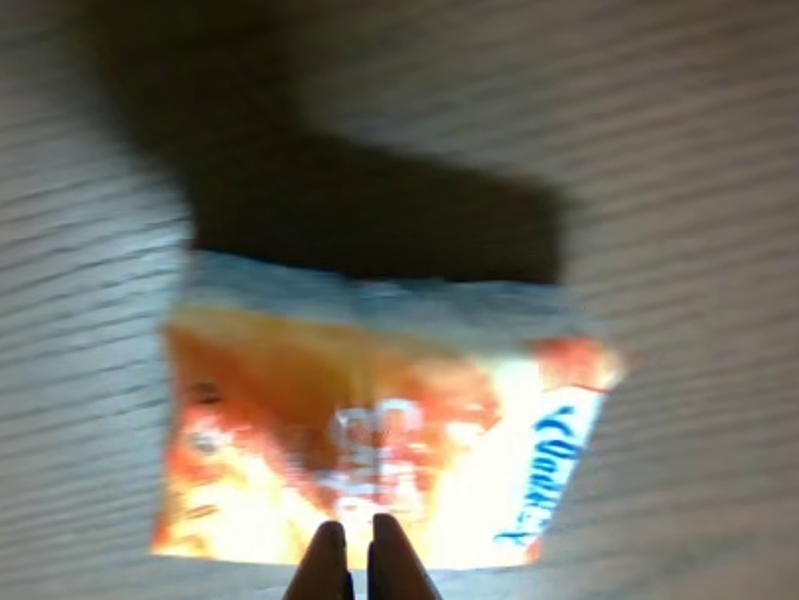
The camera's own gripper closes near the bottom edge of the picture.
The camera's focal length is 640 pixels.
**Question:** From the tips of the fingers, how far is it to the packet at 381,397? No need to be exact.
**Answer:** Around 3 centimetres

